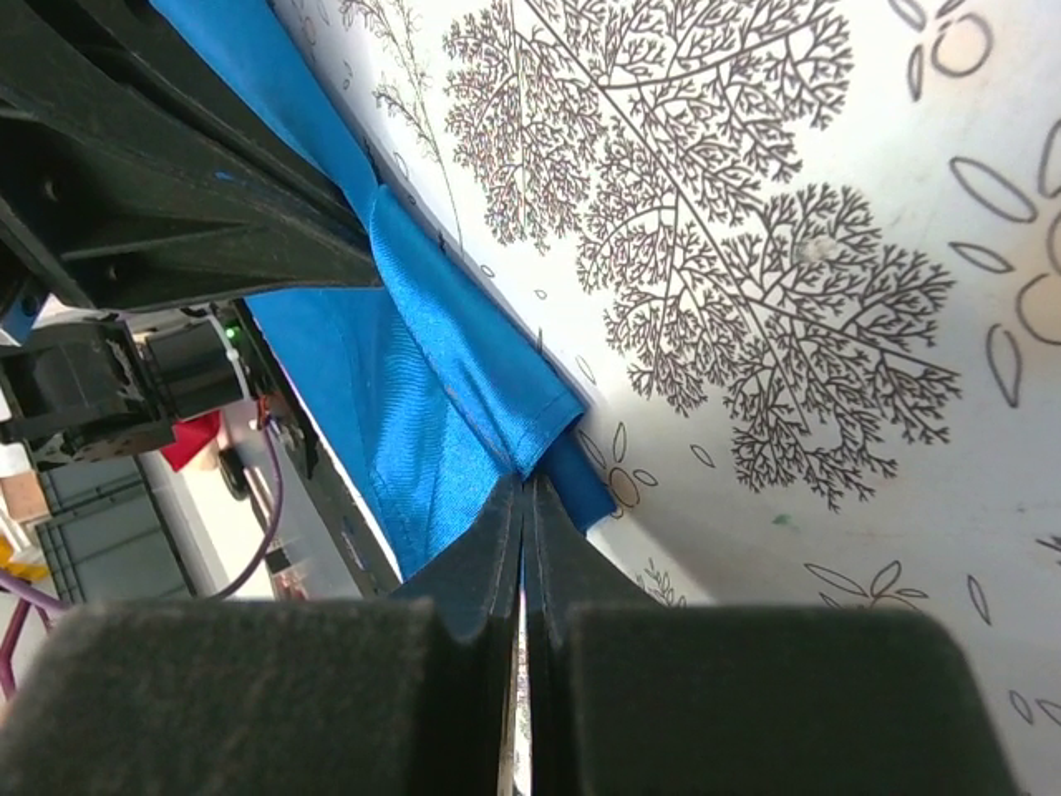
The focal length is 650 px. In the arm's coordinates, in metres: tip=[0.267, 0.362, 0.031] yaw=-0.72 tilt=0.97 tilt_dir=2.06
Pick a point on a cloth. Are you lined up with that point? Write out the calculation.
Cloth: pixel (433, 398)
Where the gripper would land if lowered vertically: (577, 464)
Gap right in the image ≈ -0.048 m
Gap up in the image ≈ 0.000 m
Image right, in the arm's axes = (cos(yaw), sin(yaw)) = (cos(-0.72), sin(-0.72)) = (0.752, -0.659)
Image up, in the arm's axes = (-sin(yaw), cos(yaw)) = (0.659, 0.752)
Move = gap right × image right + gap up × image up = -0.048 × (0.752, -0.659) + 0.000 × (0.659, 0.752) = (-0.036, 0.032) m
New position = tip + move = (0.267, 0.362) + (-0.036, 0.032) = (0.231, 0.394) m
Length of the move = √((-0.036)² + 0.032²) = 0.048 m
Lined up (within 0.02 m)? 0.048 ≥ 0.02, so no
